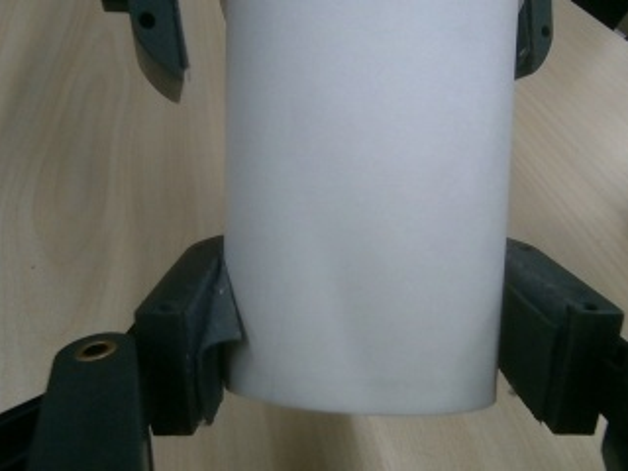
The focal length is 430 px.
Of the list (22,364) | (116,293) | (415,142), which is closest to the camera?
(415,142)

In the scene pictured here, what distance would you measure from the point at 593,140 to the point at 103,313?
32.0 cm

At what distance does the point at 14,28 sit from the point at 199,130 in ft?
0.424

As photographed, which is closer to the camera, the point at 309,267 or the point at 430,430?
the point at 309,267

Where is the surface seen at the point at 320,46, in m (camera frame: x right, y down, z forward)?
(0.001, -0.028, 0.062)

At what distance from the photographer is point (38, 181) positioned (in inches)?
6.80

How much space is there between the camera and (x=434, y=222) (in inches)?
2.59

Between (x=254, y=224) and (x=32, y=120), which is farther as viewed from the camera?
(x=32, y=120)

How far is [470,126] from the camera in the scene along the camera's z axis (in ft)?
0.216

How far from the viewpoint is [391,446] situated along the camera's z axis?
0.436ft

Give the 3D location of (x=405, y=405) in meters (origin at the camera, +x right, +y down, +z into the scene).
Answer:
(0.014, 0.027, 0.067)

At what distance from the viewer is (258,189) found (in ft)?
0.226

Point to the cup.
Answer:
(366, 197)

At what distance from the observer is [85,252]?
6.13 inches

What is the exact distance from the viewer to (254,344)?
72 mm

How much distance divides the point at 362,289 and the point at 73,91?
21.2 cm

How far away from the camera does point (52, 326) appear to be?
136 mm

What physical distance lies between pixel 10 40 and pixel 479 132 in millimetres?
267
